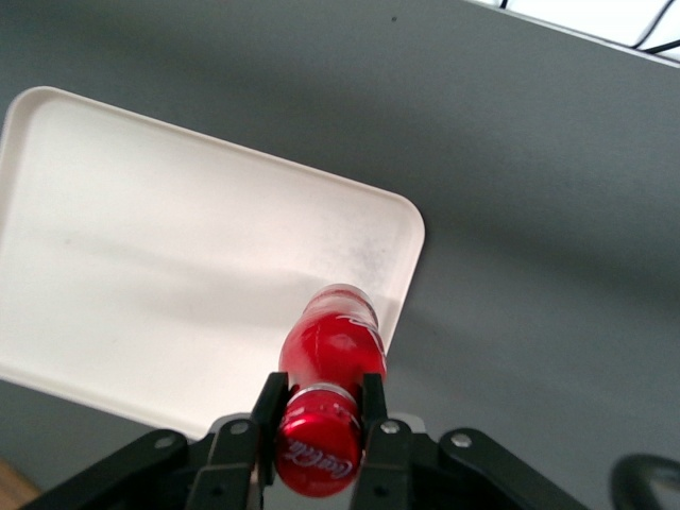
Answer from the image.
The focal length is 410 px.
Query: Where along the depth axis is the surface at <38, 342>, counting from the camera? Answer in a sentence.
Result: The estimated depth of the surface at <38, 342> from the camera is 381 millimeters.
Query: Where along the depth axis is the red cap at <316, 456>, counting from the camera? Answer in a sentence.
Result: The estimated depth of the red cap at <316, 456> from the camera is 117 millimeters.
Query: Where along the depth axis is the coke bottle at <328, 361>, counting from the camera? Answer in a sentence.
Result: The estimated depth of the coke bottle at <328, 361> from the camera is 158 millimeters.
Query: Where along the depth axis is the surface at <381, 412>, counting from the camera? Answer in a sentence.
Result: The estimated depth of the surface at <381, 412> from the camera is 119 millimeters.
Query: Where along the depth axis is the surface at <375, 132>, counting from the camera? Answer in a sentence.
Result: The estimated depth of the surface at <375, 132> from the camera is 361 millimeters.
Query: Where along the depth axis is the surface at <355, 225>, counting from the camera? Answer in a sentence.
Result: The estimated depth of the surface at <355, 225> from the camera is 366 millimeters.
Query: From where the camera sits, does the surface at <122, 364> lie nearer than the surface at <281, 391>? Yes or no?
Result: No
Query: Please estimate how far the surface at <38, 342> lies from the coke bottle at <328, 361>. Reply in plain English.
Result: Straight-line distance, the surface at <38, 342> to the coke bottle at <328, 361>: 362 millimeters.
